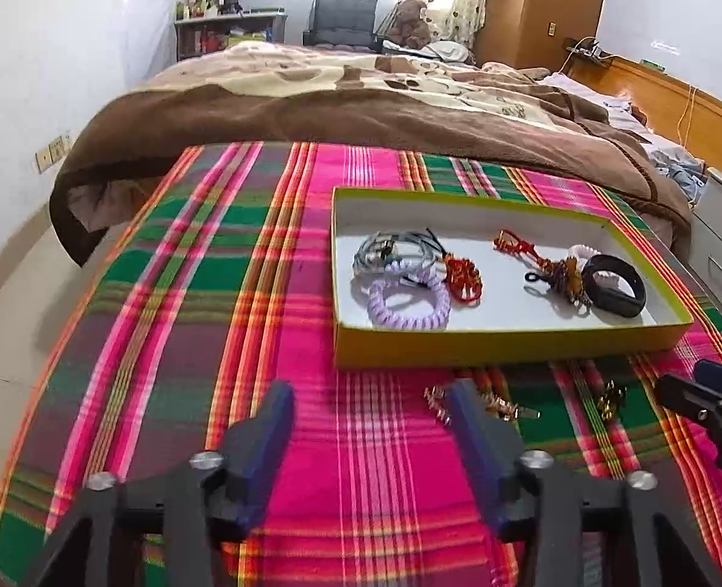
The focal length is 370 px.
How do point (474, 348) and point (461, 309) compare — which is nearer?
point (474, 348)

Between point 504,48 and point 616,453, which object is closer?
point 616,453

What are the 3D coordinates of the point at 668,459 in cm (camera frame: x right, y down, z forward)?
(19.3, 10.6, 15.8)

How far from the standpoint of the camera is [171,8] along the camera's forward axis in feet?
5.609

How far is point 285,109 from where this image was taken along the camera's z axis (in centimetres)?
69.9

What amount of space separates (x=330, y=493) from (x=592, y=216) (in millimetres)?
342

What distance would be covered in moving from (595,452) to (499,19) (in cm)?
275.5

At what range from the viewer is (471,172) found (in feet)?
1.385

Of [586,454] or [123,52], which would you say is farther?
[123,52]

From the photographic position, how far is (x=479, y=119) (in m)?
0.858

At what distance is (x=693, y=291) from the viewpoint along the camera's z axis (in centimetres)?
30.0

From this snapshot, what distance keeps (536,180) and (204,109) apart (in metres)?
0.653

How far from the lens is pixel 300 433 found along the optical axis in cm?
16.8

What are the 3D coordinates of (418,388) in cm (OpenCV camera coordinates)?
(3.0, 5.1, 19.4)

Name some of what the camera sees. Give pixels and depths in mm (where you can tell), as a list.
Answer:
- yellow tray [501, 343]: 191 mm
- brown blanket [318, 109]: 731 mm
- brown tassel charm [558, 279]: 252 mm
- lilac coil bracelet [409, 300]
- black band [619, 288]
- small gold chain [443, 401]

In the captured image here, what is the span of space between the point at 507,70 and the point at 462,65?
93.3cm

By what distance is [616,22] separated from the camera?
4.600 ft

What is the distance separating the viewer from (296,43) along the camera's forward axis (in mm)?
2374
